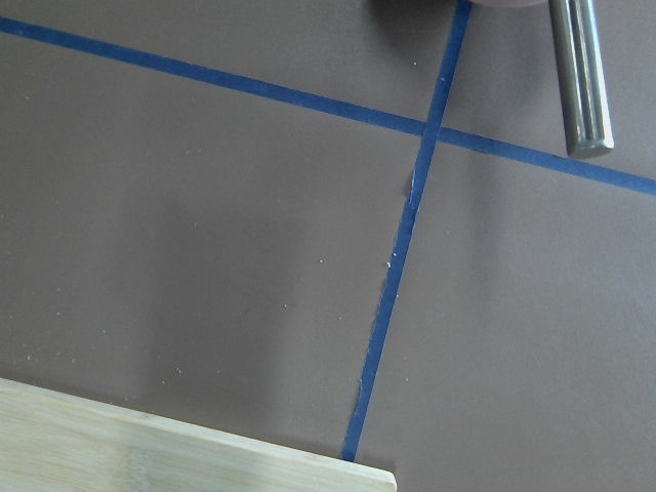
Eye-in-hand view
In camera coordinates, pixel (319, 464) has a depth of 31.7 centimetres.
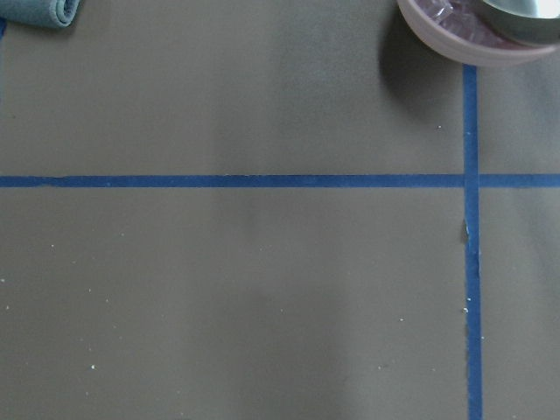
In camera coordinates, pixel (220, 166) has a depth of 32.7 centimetres.
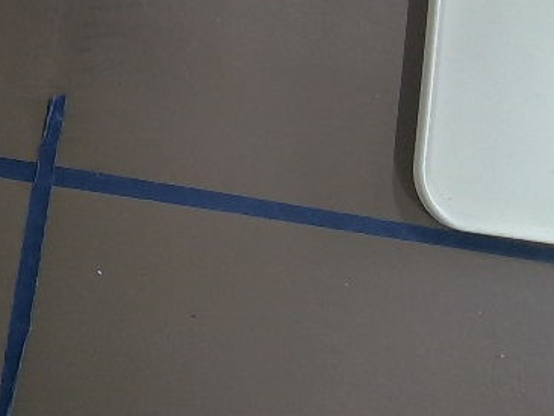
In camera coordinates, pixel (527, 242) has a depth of 44.3 centimetres.
